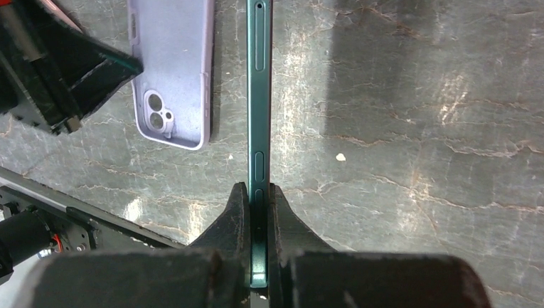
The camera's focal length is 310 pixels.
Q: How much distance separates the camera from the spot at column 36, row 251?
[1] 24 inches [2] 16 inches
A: 2
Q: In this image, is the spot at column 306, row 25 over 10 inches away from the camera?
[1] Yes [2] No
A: 2
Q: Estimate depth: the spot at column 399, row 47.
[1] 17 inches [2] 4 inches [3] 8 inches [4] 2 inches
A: 3
